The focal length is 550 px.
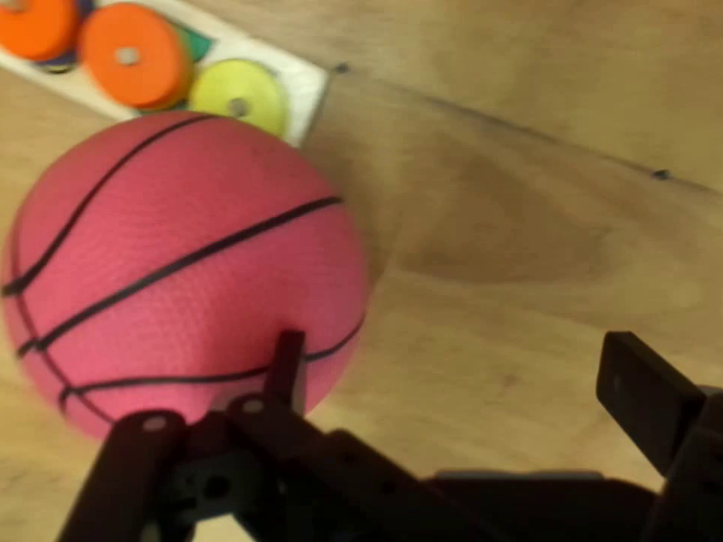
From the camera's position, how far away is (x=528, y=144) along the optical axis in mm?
242

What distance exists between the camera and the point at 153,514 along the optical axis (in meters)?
0.087

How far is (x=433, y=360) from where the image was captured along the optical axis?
26.8cm

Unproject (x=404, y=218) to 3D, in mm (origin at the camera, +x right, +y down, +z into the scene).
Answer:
(19, -24, 250)

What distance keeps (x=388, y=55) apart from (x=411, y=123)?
0.030 m

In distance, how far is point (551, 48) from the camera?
0.762 ft

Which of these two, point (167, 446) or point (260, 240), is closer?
point (167, 446)

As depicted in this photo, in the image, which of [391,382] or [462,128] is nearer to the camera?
[462,128]

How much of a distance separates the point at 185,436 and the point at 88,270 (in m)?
0.056

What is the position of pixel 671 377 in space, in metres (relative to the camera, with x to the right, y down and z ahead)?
(0.073, 0.025, 0.131)

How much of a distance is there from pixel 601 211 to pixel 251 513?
0.203 meters

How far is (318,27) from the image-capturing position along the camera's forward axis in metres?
0.229

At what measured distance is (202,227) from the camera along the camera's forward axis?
14.3 centimetres

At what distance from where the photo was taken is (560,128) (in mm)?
241

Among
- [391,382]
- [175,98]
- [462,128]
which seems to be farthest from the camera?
[391,382]

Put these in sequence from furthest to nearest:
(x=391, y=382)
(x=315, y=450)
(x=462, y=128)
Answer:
(x=391, y=382), (x=462, y=128), (x=315, y=450)

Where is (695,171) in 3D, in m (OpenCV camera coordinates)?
(0.146, -0.044, 0.246)

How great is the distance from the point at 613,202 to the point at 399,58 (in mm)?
114

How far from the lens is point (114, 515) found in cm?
8.3

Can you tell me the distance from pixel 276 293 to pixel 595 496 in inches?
3.63

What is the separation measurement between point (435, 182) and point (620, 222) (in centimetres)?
8.6

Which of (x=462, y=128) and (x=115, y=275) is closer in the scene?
(x=115, y=275)

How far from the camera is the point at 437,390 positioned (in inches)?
10.70
